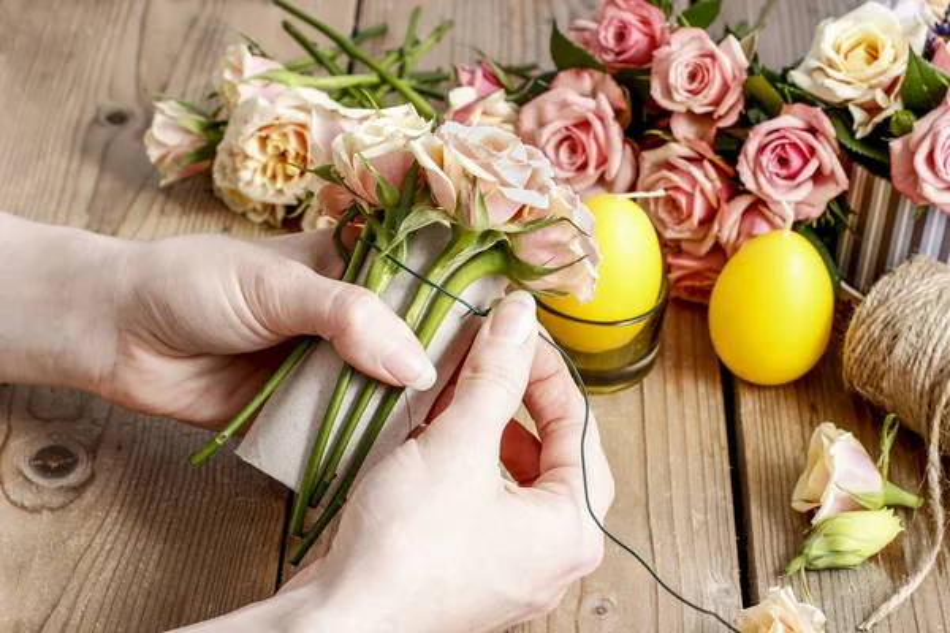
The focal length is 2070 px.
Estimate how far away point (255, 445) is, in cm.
68.1
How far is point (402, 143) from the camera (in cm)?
65.5
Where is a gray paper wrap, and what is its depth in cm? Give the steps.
Position in the image: (323, 369)
Endpoints: (257, 467), (501, 277)
Size in the image = √((501 - 257)² + (467 - 277)²) = 309 px
True size ≈ 10.1 cm
Distance = focal length · true size / size in the image = 2070 · 10.1 / 309 = 67.7 cm
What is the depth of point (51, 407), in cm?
77.7
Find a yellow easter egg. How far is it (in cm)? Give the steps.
Position in the image: (615, 280)
Endpoints: (585, 352), (640, 208)
Size in the image = √((640 - 585)² + (352 - 208)²) = 154 px
True size ≈ 5.7 cm
Distance = focal length · true size / size in the image = 2070 · 5.7 / 154 = 76.6 cm
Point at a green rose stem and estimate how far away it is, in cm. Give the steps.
Position in the image: (391, 396)
Endpoints: (293, 564), (493, 247)
Size in the image = √((493 - 293)² + (564 - 247)²) = 375 px
True size ≈ 12.2 cm
Distance = focal length · true size / size in the image = 2070 · 12.2 / 375 = 67.3 cm
